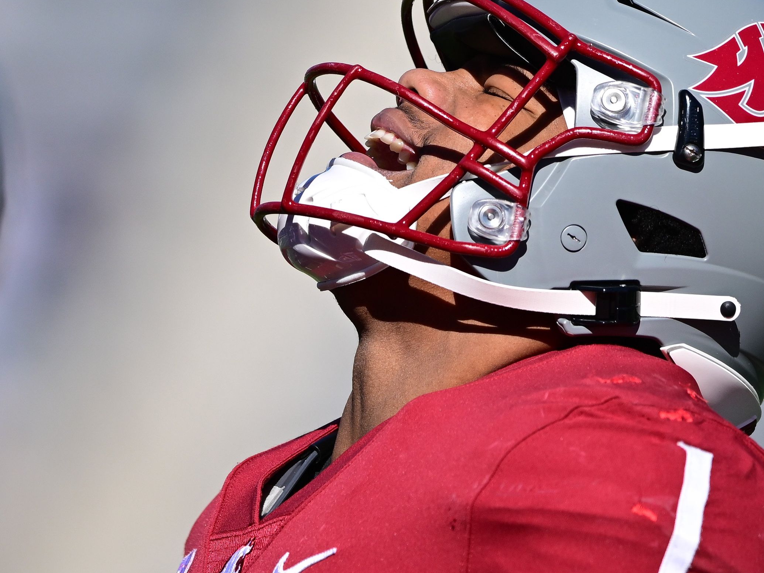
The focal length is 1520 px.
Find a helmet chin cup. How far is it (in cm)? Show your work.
Pixel: (341, 240)
Endpoints: (291, 264), (438, 177)
Size in pixels = √((438 - 291)² + (264 - 177)²) = 171 px
True size ≈ 10.2 cm
Distance from the camera = focal length · true size / size in pixels = 1520 · 10.2 / 171 = 90.7 cm
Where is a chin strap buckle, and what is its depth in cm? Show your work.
Pixel: (612, 302)
Endpoints: (571, 287), (640, 303)
Size in pixels = √((640 - 571)² + (303 - 287)²) = 71 px
True size ≈ 4.0 cm
Distance from the camera = focal length · true size / size in pixels = 1520 · 4.0 / 71 = 85.6 cm
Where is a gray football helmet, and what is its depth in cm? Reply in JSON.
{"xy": [639, 166], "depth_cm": 86.6}
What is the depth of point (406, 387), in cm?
90.4
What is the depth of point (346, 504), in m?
0.80
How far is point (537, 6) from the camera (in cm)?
91.7
